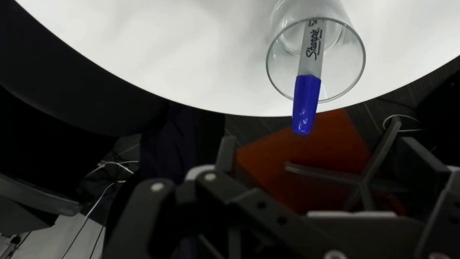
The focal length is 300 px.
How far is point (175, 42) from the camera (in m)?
0.34
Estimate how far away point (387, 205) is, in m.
1.62
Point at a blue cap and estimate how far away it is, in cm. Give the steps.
Pixel: (308, 83)
Endpoints: (300, 134), (309, 74)
Size in pixels = √((309 − 300)² + (134 − 74)²) = 61 px
Real size ≈ 5.3 cm
Depth = focal length × real size ÷ size in pixels = 300 × 5.3 ÷ 61 = 26.1 cm
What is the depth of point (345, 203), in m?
1.66
